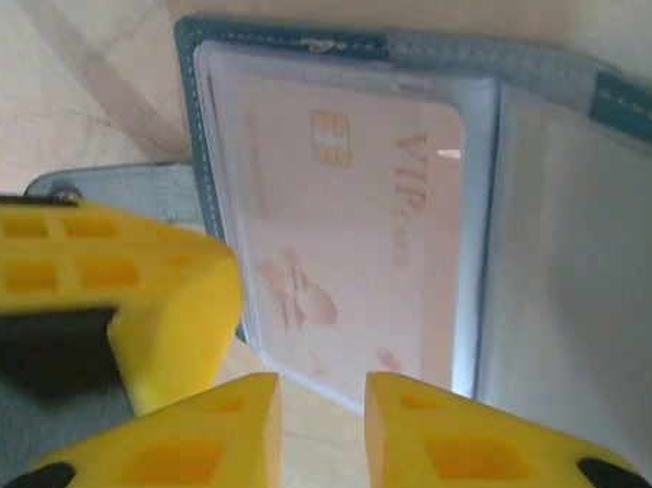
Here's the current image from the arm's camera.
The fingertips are 5 cm off the tabletop.
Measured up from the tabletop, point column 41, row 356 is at 7 cm.
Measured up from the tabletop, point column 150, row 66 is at 0 cm.
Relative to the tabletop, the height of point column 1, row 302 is 7 cm.
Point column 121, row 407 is 7 cm above the tabletop.
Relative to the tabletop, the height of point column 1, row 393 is 8 cm.
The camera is 10 cm above the tabletop.
